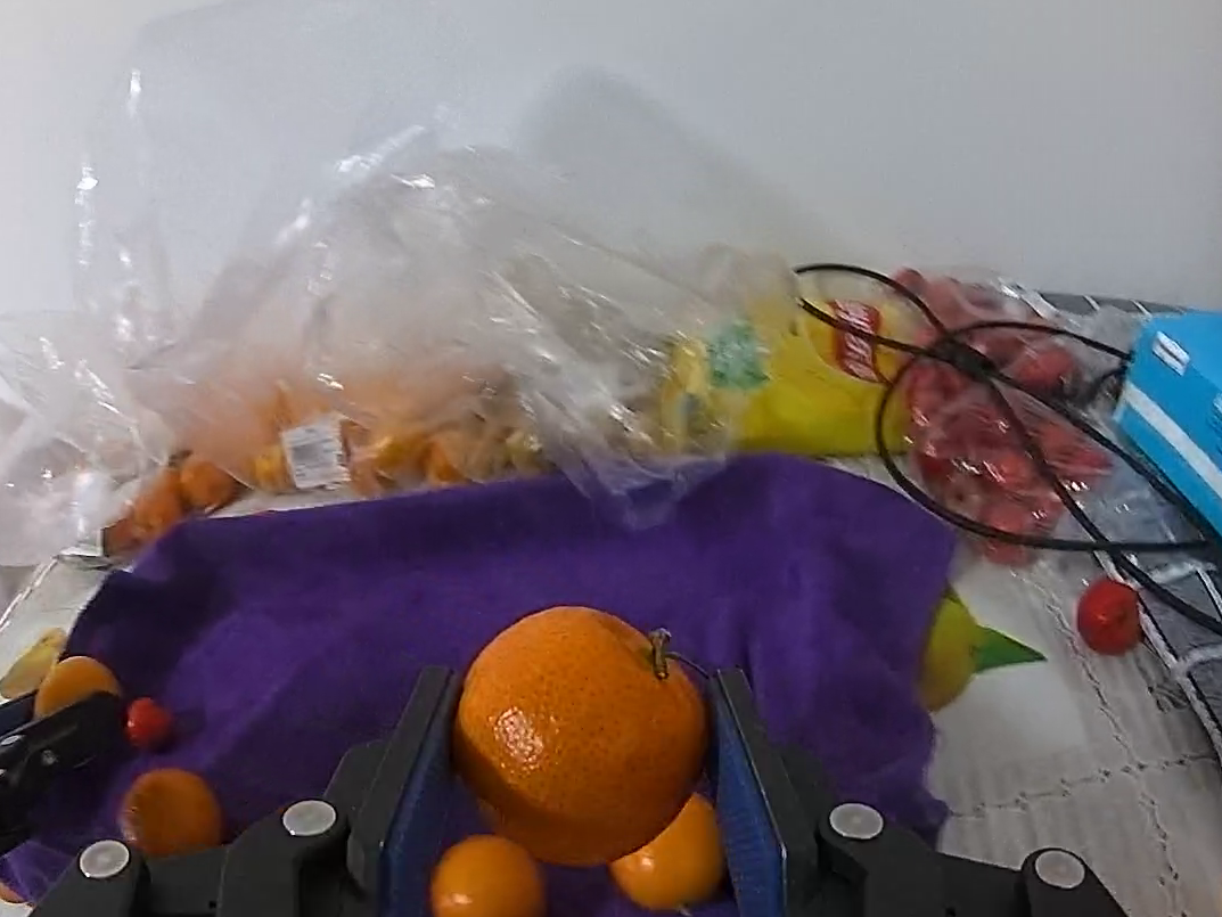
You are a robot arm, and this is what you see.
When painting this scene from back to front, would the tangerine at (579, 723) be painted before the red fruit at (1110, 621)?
no
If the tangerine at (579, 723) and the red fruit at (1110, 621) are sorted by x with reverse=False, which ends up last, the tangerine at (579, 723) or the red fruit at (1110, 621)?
the red fruit
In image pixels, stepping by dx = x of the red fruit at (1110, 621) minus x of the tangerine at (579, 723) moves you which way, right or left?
right
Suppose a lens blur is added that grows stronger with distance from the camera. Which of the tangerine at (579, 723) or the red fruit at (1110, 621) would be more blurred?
the red fruit
